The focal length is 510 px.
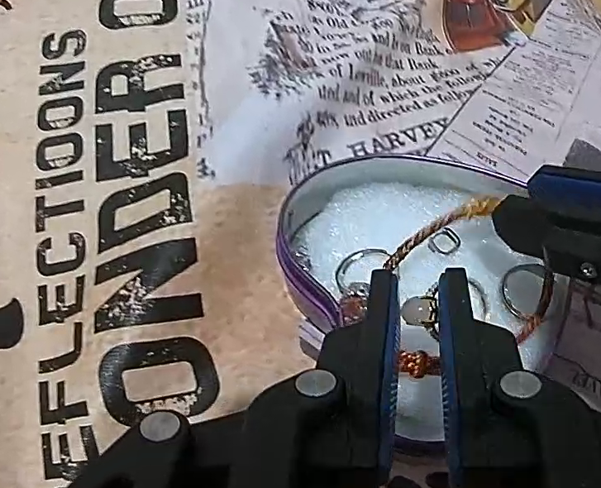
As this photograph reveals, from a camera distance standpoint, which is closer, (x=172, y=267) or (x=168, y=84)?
(x=172, y=267)

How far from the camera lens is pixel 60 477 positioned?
5.46 inches

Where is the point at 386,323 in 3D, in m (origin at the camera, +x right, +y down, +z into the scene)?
(0.017, 0.017, 0.103)

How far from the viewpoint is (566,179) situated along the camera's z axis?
0.134 metres

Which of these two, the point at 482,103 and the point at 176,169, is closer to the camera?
the point at 176,169

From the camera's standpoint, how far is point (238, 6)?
0.747ft

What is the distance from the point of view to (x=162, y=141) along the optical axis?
0.199m

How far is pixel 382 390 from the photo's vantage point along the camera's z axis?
8.6 cm

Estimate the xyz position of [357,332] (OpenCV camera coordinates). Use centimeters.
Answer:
(1.1, 1.8, 10.2)

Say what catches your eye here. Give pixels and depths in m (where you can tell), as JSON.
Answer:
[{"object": "round purple tin", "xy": [298, 278], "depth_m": 0.157}, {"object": "red-and-gold braided bracelet", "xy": [447, 224]}, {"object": "newspaper-print cover", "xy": [92, 121], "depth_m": 0.201}]

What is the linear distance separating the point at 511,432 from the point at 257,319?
11.5cm

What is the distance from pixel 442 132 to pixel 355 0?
10.1cm

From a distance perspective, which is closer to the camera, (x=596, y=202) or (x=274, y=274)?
(x=596, y=202)

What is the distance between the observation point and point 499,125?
214 mm

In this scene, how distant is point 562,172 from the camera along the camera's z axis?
13.8cm

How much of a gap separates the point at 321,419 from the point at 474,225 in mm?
112

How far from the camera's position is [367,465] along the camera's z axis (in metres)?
0.072

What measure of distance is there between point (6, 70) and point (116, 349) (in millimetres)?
143
